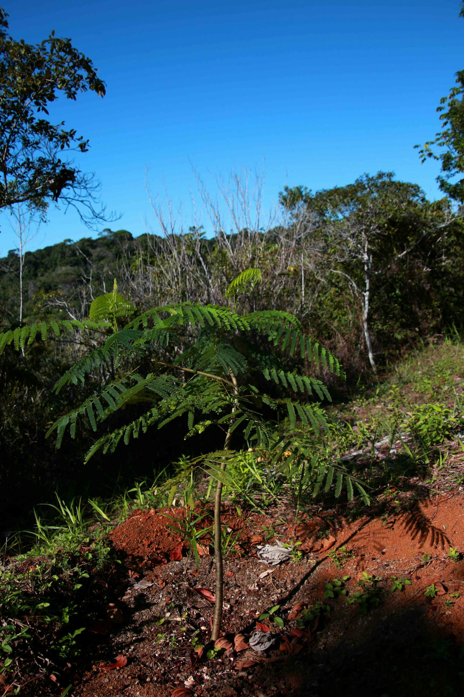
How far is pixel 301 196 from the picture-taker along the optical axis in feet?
28.9

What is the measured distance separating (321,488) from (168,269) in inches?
170

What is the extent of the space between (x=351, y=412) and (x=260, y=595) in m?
3.04

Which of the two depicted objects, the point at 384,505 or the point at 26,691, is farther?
the point at 384,505

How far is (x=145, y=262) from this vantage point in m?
8.65

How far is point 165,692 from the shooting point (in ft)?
6.32

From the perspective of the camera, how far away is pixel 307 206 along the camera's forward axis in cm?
826

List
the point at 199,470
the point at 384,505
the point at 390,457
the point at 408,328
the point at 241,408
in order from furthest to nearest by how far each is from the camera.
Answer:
the point at 408,328 → the point at 199,470 → the point at 390,457 → the point at 384,505 → the point at 241,408

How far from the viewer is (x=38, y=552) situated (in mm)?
3029

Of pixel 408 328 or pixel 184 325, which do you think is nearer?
pixel 184 325

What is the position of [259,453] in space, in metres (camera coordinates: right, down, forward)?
(0.17, 0.66, 2.86)

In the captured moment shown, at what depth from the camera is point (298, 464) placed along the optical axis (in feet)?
6.06

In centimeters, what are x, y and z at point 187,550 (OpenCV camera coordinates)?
(-29, 131, 299)

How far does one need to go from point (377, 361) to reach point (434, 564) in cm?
548

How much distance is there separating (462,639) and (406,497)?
3.66 ft

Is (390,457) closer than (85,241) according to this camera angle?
Yes

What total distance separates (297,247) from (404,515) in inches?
230

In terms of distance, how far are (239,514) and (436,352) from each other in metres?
4.92

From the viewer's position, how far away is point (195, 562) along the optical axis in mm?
2883

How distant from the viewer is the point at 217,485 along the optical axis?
201 centimetres

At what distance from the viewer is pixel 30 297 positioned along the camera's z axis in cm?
1088

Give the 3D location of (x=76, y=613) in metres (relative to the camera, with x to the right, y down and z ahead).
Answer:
(-0.79, 1.35, 2.34)

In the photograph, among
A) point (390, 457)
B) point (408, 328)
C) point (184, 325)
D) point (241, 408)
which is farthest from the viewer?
point (408, 328)
